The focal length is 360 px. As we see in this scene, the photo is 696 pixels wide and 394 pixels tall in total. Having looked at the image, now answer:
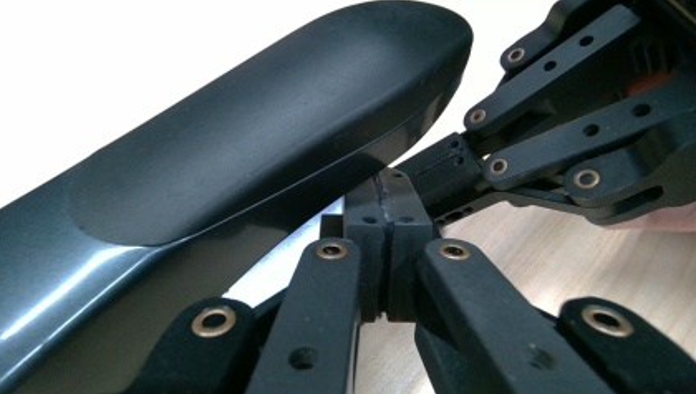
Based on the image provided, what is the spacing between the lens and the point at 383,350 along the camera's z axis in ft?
0.426

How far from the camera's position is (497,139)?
0.114 m

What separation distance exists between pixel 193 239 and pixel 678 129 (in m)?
0.094

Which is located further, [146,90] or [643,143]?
[146,90]

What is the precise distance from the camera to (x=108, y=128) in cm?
19.8

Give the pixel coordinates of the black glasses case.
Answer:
[237,156]

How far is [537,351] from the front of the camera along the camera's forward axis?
0.044m

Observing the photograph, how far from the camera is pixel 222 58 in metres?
0.241

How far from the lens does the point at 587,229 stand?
6.41 inches

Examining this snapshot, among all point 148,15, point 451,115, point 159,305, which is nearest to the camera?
point 159,305

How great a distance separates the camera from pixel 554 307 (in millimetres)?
141

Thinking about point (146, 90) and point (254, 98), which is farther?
point (146, 90)

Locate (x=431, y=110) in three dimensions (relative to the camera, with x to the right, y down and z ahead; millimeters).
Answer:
(20, -21, 86)

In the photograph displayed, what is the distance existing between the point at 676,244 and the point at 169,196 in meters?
0.203

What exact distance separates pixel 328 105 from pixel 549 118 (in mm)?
71

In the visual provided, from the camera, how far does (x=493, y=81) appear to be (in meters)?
0.231

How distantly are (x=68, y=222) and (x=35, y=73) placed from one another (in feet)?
0.785

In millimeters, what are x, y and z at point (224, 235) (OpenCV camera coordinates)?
(-23, 7, 66)
